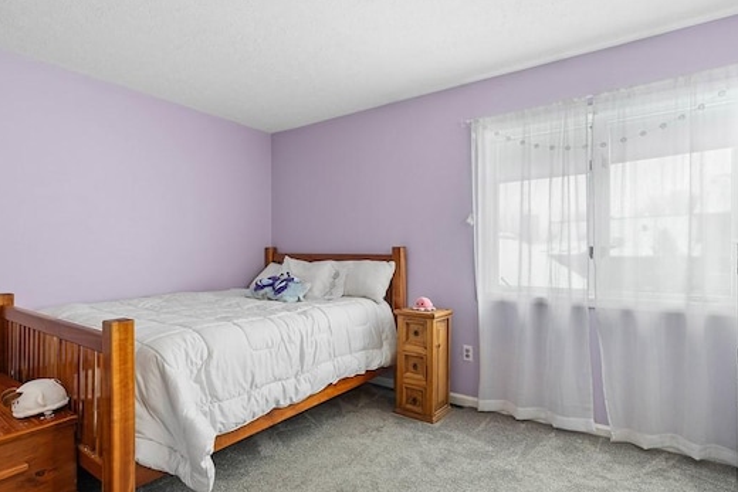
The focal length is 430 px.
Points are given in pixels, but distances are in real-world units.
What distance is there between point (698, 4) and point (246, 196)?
11.4 ft

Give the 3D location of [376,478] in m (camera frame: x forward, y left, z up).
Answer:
(2.09, -0.04, -1.14)

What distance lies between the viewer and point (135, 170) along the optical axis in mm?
3273

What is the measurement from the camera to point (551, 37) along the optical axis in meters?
2.57

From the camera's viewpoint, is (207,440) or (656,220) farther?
(656,220)

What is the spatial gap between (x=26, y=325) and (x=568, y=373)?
3.10 m

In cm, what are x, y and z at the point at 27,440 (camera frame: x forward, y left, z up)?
(160, 132, -75)

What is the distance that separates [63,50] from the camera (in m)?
2.60

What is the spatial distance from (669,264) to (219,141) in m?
3.51

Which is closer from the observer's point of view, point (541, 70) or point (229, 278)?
point (541, 70)

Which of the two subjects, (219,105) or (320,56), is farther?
(219,105)

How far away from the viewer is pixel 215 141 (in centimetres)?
388

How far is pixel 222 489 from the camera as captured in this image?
1.97 m

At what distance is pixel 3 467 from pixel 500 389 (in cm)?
268

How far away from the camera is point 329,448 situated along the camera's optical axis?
2.41 metres

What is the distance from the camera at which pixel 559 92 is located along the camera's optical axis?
9.32 ft

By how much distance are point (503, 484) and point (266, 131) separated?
3635 millimetres

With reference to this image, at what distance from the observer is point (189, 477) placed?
1669 millimetres

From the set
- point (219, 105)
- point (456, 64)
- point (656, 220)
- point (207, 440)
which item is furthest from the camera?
point (219, 105)

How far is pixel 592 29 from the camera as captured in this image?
2.49m

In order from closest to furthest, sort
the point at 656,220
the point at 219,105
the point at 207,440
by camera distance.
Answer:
1. the point at 207,440
2. the point at 656,220
3. the point at 219,105

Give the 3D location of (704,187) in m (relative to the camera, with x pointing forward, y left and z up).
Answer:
(2.33, -1.74, 0.30)

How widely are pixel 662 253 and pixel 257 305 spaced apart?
241 centimetres
